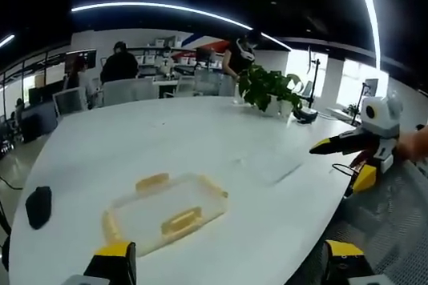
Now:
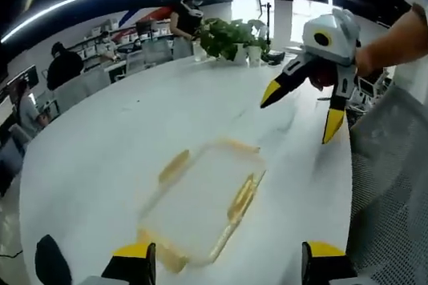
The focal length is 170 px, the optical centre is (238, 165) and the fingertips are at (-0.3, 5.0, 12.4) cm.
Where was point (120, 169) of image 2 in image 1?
[121, 169]
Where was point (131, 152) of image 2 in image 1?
[136, 160]
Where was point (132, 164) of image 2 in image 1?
[131, 169]
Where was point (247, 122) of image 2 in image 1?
[237, 169]
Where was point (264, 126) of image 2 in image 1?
[251, 177]
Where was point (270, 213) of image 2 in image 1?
[206, 245]
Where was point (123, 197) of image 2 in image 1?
[111, 188]
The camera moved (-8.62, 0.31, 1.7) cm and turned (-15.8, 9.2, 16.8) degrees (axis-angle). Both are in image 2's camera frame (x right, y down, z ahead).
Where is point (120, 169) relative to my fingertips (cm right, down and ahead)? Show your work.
Match in image 1: (121, 169)
Lens distortion: too large to triangulate
Estimated depth ~ 23.7 cm
Right of the camera ~ -19.9 cm
Down from the camera ~ 0.7 cm
Offset = (right, down, depth) - fingertips = (-19.9, 0.7, 23.7) - (-0.3, 5.0, 12.4) = (-19.6, -4.3, 11.3) cm
Is that point where the fingertips would close? no
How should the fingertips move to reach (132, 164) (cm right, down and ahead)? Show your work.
Match in image 1: (131, 169)
Lens distortion: too large to triangulate
Estimated depth ~ 24.5 cm
Right of the camera ~ -17.7 cm
Down from the camera ~ -0.1 cm
Offset = (right, down, depth) - fingertips = (-17.7, -0.1, 24.5) - (-0.3, 5.0, 12.4) = (-17.4, -5.1, 12.1) cm
Is that point where the fingertips would close? no
